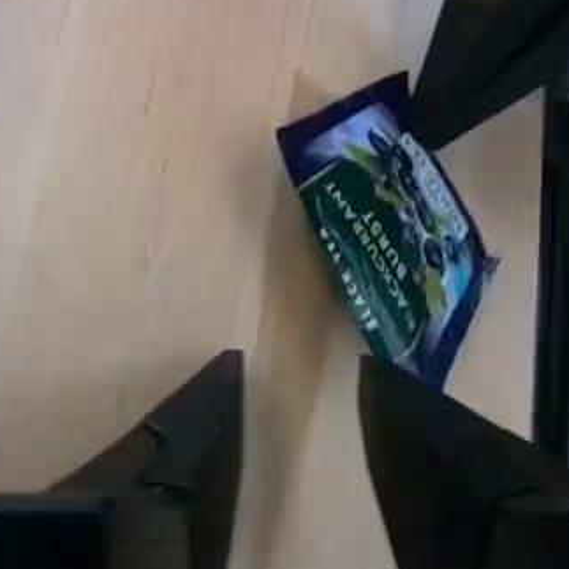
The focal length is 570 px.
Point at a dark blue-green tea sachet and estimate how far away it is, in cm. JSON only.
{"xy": [411, 263], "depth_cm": 12.5}
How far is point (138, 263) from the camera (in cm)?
9.7
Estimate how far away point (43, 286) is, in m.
0.086
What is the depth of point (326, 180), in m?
0.114
